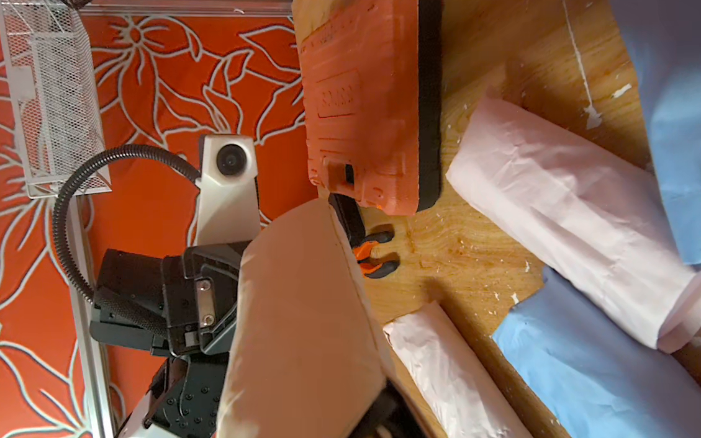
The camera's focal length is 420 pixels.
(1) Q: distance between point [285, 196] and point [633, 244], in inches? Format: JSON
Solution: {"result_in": 26.0}
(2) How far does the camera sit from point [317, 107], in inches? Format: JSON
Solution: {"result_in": 21.7}
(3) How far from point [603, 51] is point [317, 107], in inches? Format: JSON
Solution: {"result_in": 14.0}
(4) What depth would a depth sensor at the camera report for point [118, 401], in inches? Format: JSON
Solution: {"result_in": 26.6}
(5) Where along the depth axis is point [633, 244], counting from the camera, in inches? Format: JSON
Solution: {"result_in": 7.9}
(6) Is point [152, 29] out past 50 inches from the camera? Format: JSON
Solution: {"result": false}
